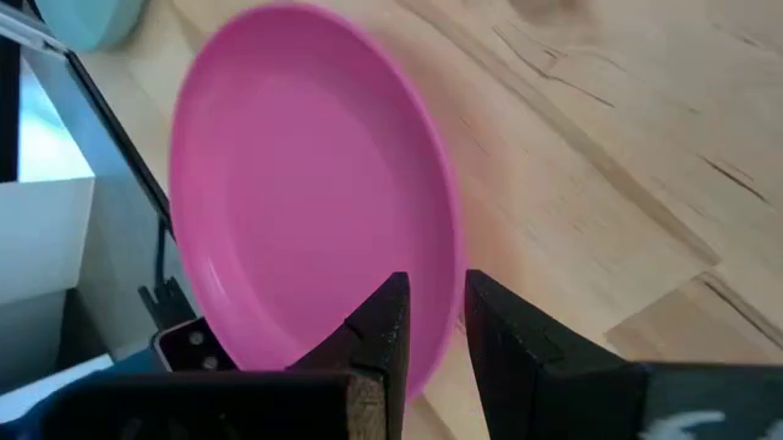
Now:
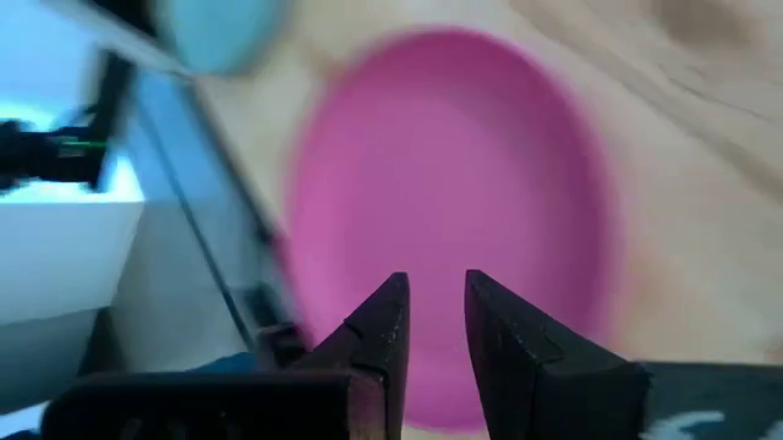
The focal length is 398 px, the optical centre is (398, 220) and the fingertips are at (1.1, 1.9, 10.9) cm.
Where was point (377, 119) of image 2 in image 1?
[247, 101]
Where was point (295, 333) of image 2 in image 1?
[199, 333]
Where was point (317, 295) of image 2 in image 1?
[217, 293]
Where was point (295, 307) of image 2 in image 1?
[198, 306]
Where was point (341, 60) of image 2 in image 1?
[210, 34]
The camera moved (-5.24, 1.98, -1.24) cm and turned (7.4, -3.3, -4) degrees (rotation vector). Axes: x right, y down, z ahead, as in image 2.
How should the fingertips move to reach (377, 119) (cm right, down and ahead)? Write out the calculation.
Same point in image 1: (247, 101)
Lens distortion: small
With the camera's turn undone = (247, 101) rotated by (-7.4, 3.3, 4) degrees = (283, 148)
Parallax in x = 283 - 377 = -94 px
Pixels from centre = 283 - 398 = -115 px
Depth = (focal length * move right - pixels from centre * move ahead) / parallax = (398 * (-5.24) - (-115) * (-1.24)) / (-94) = (-2085.52 - 142.6) / (-94) = -2228.12 / (-94) = 23.7 cm
Right of the camera = (x - centre x) * depth / focal length = (377 - 398) * 23.7 / 398 = -1.3 cm
Down from the camera = (y - centre y) * depth / focal length = (119 - 220) * 23.7 / 398 = -6.0 cm
From the fingertips = (right, down, depth) - fingertips = (-1.3, -6.0, 23.7) - (1.1, 1.9, 10.9) = (-2.4, -7.9, 12.8) cm
Between the fingers? no
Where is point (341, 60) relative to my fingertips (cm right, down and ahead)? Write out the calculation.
Same point in image 1: (210, 34)
Lens distortion: small
With the camera's turn undone = (210, 34) rotated by (-7.4, 3.3, 4) degrees = (257, 86)
Parallax in x = 257 - 341 = -84 px
Pixels from centre = 257 - 398 = -141 px
Depth = (focal length * move right - pixels from centre * move ahead) / parallax = (398 * (-5.24) - (-141) * (-1.24)) / (-84) = (-2085.52 - 174.84) / (-84) = -2260.36 / (-84) = 26.9 cm
Right of the camera = (x - centre x) * depth / focal length = (341 - 398) * 26.9 / 398 = -3.9 cm
Down from the camera = (y - centre y) * depth / focal length = (60 - 220) * 26.9 / 398 = -10.8 cm
From the fingertips = (right, down, depth) - fingertips = (-3.9, -10.8, 26.9) - (1.1, 1.9, 10.9) = (-5.0, -12.7, 16.0) cm
Between the fingers? no
